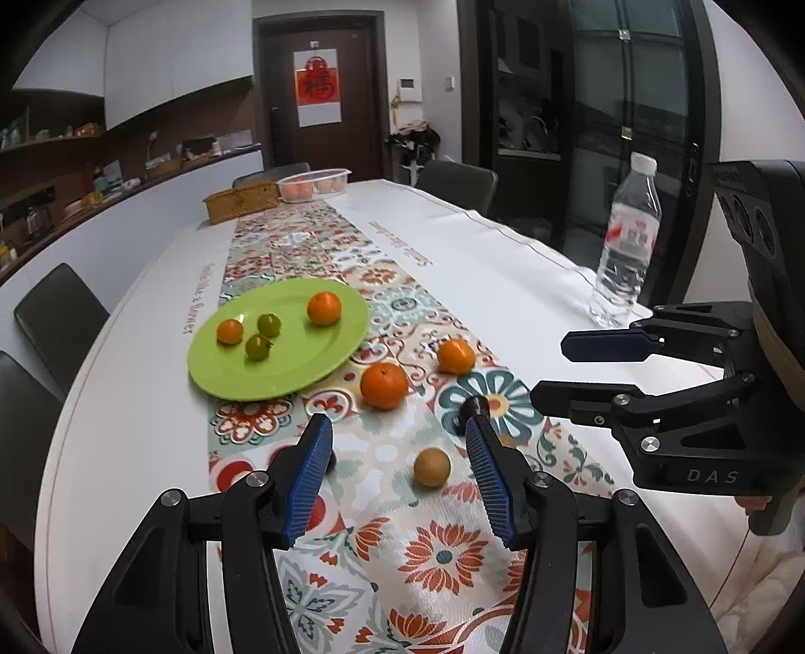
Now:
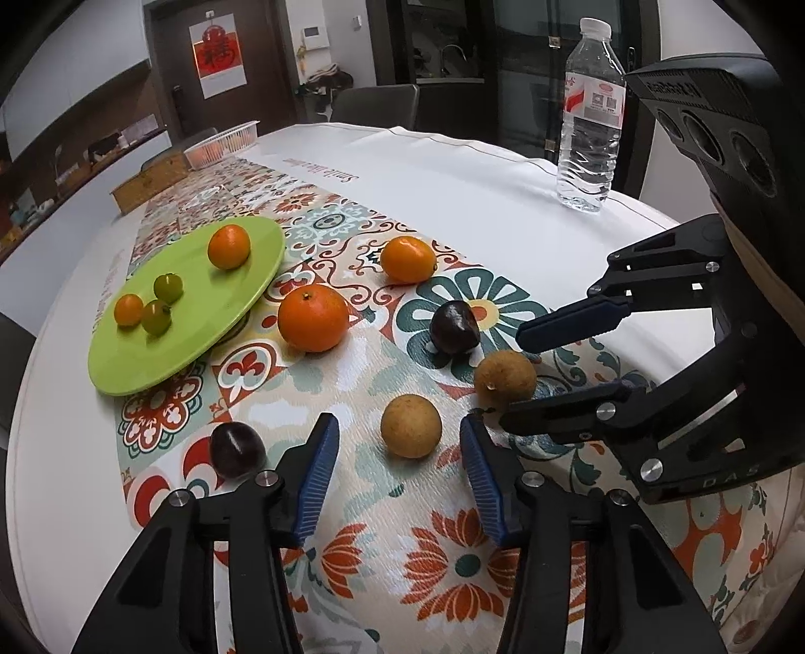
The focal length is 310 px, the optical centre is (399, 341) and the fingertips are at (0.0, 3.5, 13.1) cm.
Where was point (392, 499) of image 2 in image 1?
[409, 508]
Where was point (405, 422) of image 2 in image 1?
[429, 462]
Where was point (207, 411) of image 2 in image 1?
[294, 428]
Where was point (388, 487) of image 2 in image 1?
[409, 500]
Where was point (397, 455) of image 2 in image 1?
[419, 482]
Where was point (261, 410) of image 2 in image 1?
[336, 437]
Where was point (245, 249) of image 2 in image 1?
[337, 315]
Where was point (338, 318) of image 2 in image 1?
[401, 390]
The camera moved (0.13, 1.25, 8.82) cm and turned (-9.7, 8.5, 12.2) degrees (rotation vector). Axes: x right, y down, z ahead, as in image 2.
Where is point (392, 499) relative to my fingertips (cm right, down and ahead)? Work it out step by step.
Match in image 1: (409, 508)
Lens distortion: too large to triangulate
Depth by eye ≈ 11.9 cm
Right of the camera ≈ -0.3 cm
Down from the camera ≈ 6.7 cm
Offset = (right, down, depth) − fingertips = (-0.3, 6.7, 11.9) − (0.0, 3.5, 13.1) = (-0.3, 3.2, -1.2) cm
Would the fingertips close on that exact spot? no
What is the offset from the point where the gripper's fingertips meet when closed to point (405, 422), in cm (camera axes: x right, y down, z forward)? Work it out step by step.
Match in image 1: (429, 462)
Lens distortion: too large to triangulate
Depth by eye ≈ 11.9 cm
Right of the camera = (x − centre x) × depth / focal length = (405 − 399) × 11.9 / 310 = 0.2 cm
Down from the camera = (y − centre y) × depth / focal length = (422 − 341) × 11.9 / 310 = 3.1 cm
Offset = (right, down, depth) − fingertips = (0.2, 3.1, 11.9) − (0.0, 3.5, 13.1) = (0.2, -0.4, -1.2) cm
Would the fingertips close on that exact spot? yes
